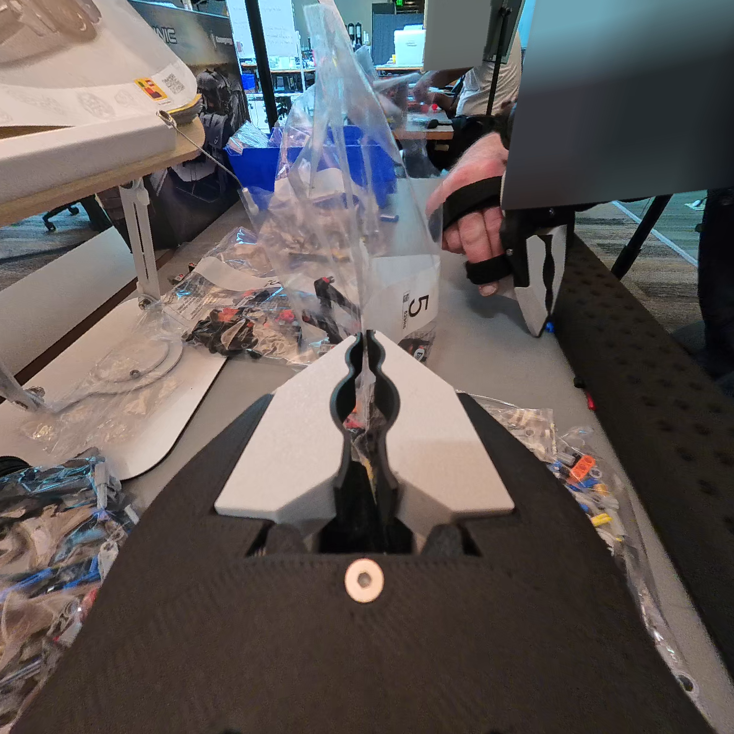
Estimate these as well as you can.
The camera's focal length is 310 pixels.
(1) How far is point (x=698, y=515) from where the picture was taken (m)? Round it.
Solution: The depth is 0.17m.
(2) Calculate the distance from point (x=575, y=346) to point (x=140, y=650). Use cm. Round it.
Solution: They're about 34cm apart.
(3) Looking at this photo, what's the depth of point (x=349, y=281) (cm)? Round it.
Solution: Maybe 15cm.
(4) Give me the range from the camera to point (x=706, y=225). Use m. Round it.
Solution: That's 0.32m.
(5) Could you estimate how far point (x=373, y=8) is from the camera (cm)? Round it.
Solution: Maybe 489cm.
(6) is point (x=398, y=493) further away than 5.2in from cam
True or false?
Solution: false
